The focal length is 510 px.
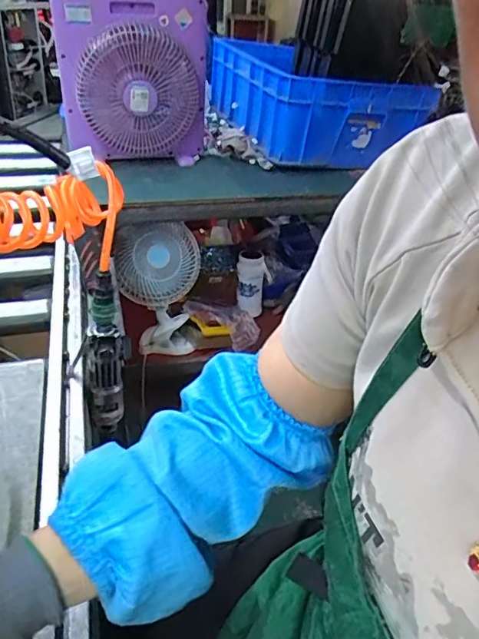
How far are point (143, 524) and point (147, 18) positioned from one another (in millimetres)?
1046

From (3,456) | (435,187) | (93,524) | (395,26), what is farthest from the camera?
(395,26)

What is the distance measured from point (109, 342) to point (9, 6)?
4.130 feet

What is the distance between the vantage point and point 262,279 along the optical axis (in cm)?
138.8

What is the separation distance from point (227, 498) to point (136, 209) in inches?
29.89

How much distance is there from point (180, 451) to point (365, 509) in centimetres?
14.0

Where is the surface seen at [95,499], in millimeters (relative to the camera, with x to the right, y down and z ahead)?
(-90, 112, 319)

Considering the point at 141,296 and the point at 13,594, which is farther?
the point at 141,296

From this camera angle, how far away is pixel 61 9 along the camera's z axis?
1.003m

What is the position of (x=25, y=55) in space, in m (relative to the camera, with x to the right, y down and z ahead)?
(-0.621, -0.766, 1.486)

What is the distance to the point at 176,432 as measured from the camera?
0.360m

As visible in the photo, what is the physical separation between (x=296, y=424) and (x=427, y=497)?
5.33 inches

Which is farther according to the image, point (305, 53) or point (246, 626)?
point (305, 53)

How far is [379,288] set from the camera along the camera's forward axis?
0.266 metres

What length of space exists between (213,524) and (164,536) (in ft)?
0.168

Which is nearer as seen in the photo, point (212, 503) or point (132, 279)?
point (212, 503)

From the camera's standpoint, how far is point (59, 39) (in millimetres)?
1013

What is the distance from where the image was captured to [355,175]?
49.12 inches

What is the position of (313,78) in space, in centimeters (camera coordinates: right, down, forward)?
(15.6, -50.8, 108.0)

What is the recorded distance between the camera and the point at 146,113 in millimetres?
1112

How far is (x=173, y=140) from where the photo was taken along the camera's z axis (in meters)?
1.176

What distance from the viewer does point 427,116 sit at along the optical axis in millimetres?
1224

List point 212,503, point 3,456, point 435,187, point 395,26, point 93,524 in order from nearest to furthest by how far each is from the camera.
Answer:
point 435,187
point 93,524
point 212,503
point 3,456
point 395,26
